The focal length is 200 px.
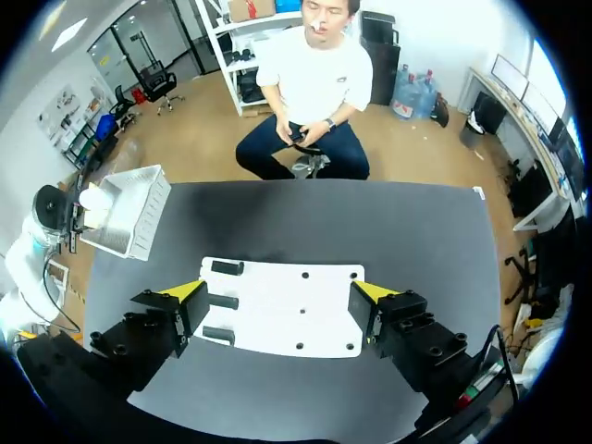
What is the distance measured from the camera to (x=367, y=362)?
235mm

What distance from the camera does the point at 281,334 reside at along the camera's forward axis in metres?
0.276

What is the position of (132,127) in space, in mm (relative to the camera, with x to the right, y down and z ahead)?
(-2742, -1592, 2450)

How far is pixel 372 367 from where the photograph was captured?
228mm

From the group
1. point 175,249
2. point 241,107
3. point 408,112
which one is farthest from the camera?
point 241,107

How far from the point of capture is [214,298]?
0.972ft

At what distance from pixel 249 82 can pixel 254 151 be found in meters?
1.139

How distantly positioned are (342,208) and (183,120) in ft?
8.215

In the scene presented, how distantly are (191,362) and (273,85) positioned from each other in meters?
0.969

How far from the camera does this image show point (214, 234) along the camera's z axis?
38.7 centimetres

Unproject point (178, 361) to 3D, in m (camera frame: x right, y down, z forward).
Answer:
(-0.215, 0.292, 0.266)

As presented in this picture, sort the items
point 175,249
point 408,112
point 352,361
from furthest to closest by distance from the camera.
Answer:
point 408,112
point 175,249
point 352,361

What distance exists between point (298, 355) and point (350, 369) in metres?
0.092

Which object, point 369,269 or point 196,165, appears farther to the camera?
point 196,165

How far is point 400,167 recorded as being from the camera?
1261mm

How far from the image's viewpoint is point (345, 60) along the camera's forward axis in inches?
20.38

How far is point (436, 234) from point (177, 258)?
0.548 metres

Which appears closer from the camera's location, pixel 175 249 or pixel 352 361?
pixel 352 361

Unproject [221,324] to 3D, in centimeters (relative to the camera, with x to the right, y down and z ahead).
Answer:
(-11.2, 19.1, 29.4)

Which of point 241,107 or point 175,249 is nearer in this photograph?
point 175,249

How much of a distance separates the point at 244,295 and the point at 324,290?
5.31 inches

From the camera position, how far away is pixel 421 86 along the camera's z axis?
116.8cm

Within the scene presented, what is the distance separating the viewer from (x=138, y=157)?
73.46 inches
